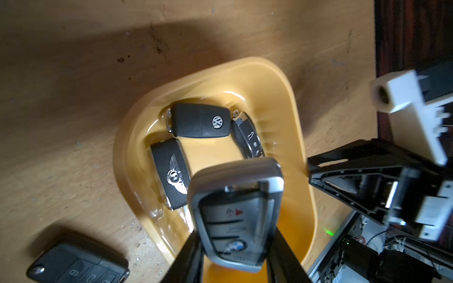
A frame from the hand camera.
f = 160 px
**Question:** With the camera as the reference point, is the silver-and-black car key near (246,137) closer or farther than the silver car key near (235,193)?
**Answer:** Farther

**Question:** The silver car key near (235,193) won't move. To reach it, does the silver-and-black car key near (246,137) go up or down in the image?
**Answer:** Down

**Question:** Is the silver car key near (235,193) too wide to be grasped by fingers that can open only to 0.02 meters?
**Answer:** Yes

